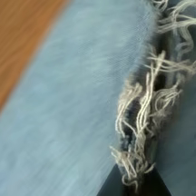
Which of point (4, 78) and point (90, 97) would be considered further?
point (4, 78)

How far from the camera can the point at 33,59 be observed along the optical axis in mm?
223

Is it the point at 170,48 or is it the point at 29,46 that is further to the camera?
the point at 29,46

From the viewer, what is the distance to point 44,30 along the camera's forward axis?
205 millimetres

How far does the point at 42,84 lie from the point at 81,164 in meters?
0.065

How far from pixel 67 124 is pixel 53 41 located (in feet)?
0.198

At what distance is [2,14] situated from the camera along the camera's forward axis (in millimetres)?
235

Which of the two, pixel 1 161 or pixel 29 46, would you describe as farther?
pixel 1 161

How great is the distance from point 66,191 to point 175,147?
0.121 metres

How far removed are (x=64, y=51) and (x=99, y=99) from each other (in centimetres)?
4.0

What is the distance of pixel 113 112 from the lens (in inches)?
7.14

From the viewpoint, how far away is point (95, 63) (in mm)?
178

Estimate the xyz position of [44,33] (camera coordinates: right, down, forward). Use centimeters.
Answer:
(-3.6, -4.5, 20.6)

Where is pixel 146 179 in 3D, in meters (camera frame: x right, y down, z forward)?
(0.013, 0.022, 0.080)

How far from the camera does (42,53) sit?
212 mm

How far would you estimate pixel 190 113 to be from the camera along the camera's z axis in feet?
0.484

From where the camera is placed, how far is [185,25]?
0.131 metres
